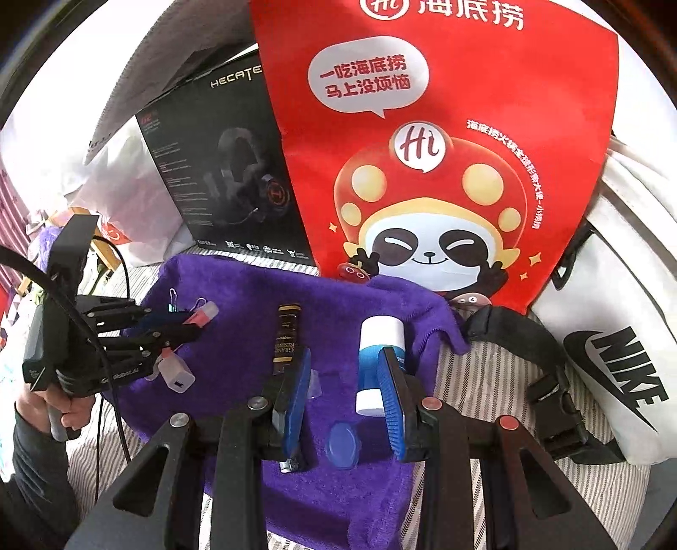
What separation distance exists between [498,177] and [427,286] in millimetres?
115

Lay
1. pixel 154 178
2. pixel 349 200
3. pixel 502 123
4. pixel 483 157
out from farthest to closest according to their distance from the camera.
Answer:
pixel 154 178 > pixel 349 200 > pixel 483 157 > pixel 502 123

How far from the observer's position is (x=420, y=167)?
149 mm

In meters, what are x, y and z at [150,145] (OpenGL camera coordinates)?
(-0.235, 0.171, -0.214)

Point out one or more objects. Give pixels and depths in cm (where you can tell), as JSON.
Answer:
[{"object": "white Nike bag", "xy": [622, 339]}, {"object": "red panda bag", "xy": [423, 148], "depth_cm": 14.0}, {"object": "white charger", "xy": [176, 375], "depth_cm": 19.6}]

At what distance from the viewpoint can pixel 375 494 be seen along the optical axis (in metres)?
0.14

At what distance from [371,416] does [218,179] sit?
26.9 cm

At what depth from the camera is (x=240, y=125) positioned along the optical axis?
0.585 feet

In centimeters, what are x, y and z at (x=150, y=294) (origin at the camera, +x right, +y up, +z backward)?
(-24.7, -1.0, -26.3)

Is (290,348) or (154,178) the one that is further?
(154,178)

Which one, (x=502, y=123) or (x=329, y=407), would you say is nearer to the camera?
(x=502, y=123)

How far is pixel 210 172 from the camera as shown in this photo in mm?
229

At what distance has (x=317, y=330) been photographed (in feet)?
0.79

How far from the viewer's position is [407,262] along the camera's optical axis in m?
0.21

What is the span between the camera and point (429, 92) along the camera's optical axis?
0.369 ft

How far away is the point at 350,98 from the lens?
131 mm

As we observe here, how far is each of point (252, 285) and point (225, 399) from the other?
0.12m

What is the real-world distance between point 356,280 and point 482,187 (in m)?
0.15
